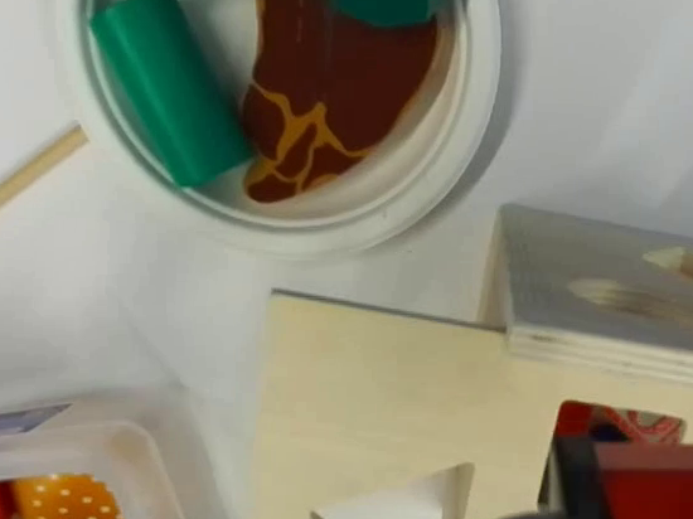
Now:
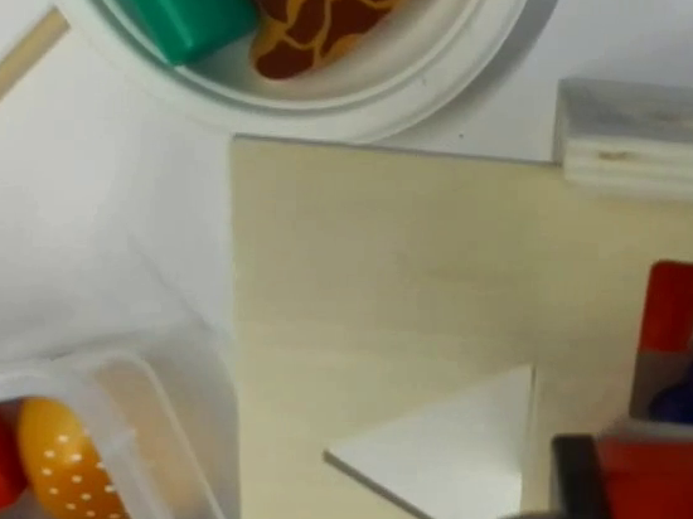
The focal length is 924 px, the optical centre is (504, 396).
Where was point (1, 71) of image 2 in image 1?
[24, 170]
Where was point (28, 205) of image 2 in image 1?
[36, 279]
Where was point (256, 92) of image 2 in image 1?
[246, 211]
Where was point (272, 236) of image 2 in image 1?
[282, 382]
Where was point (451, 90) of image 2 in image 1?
[405, 222]
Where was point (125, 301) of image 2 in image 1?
[114, 362]
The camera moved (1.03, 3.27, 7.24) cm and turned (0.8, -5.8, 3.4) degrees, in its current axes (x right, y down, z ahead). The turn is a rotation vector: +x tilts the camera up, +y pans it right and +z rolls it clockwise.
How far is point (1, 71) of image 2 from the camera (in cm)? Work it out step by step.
In image 1: (24, 170)
Lens distortion: small
Without the rotation = (24, 170) rotated by (-0.8, 5.8, -3.4) degrees = (127, 218)
Disparity in y = 218 - 71 = 147 px
Pixels from centre = 218 - 396 = -178 px
Depth = (focal length × move down - pixels from centre × move ahead) / disparity = (924 × 3.27 - (-178) × 7.24) / 147 = (3021.48 - (-1288.72)) / 147 = 4310.2 / 147 = 29.3 cm
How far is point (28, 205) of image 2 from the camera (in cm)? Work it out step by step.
In image 1: (36, 279)
Lens distortion: small
Without the rotation = (36, 279) rotated by (-0.8, 5.8, -3.4) degrees = (143, 321)
Disparity in y = 321 - 205 = 116 px
Pixels from centre = 321 - 396 = -75 px
Depth = (focal length × move down - pixels from centre × move ahead) / disparity = (924 × 3.27 - (-75) × 7.24) / 116 = (3021.48 - (-543)) / 116 = 3564.48 / 116 = 30.7 cm
